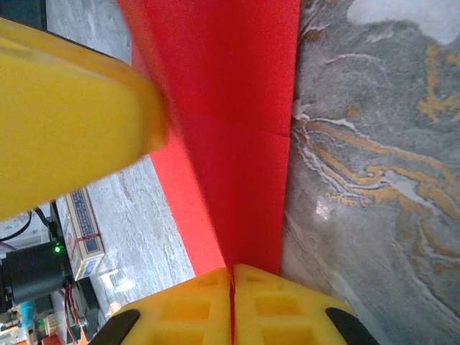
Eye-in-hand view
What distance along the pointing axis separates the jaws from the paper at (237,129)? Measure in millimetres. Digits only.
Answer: 7
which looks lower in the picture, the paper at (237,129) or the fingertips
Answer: the fingertips
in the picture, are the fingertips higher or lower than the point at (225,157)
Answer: lower
